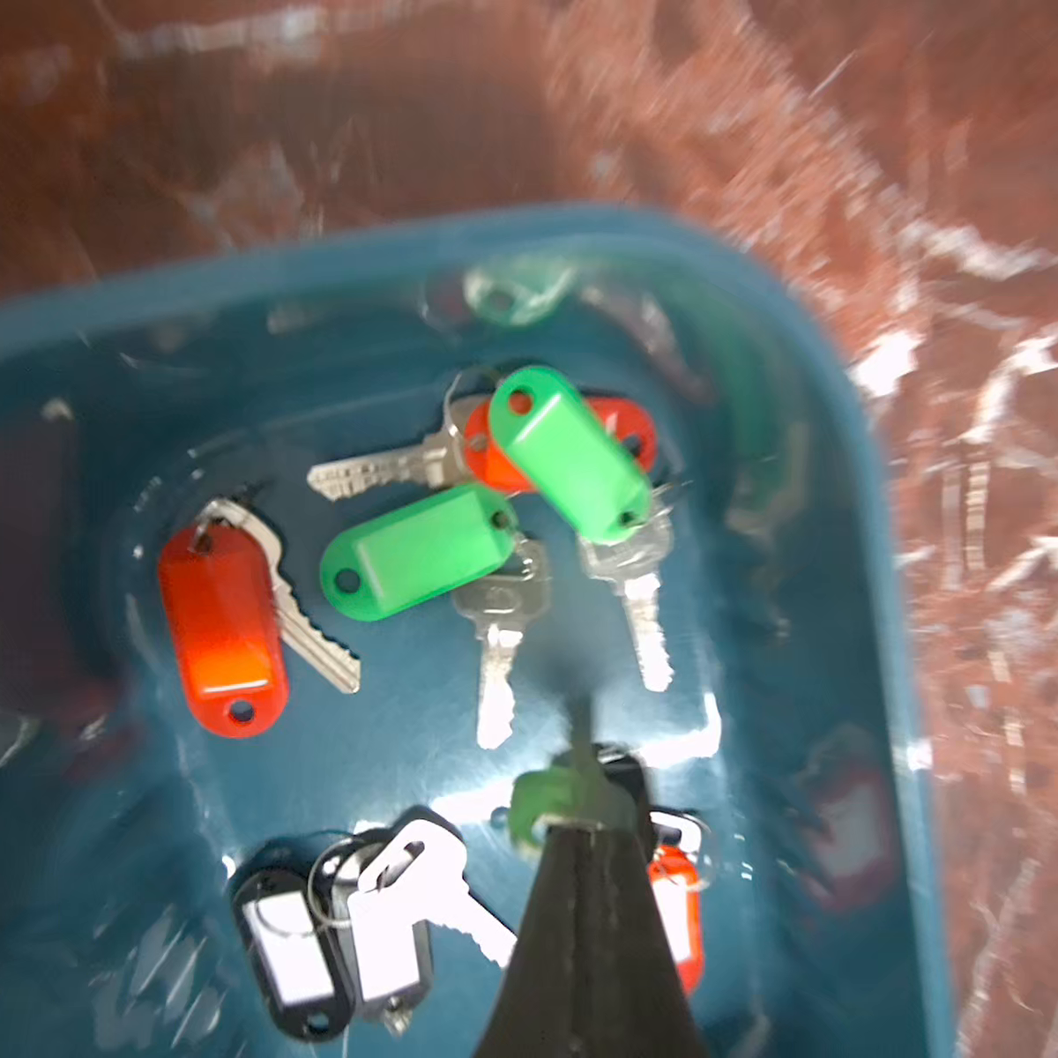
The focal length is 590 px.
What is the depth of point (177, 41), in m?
0.127
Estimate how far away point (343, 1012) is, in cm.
15.3
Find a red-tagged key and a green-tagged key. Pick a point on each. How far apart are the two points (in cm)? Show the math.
Red-tagged key: at (217, 578), depth ~ 13.5 cm
Green-tagged key: at (434, 545), depth ~ 14.5 cm
Gap in the image plane ~ 4.7 cm
Depth gap = 14.5 - 13.5 = 1.0 cm
Total distance = sqrt(gap in the image plane**2 + depth gap**2) = sqrt(4.7**2 + 1.0**2) = 4.8 cm
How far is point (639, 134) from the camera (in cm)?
14.9
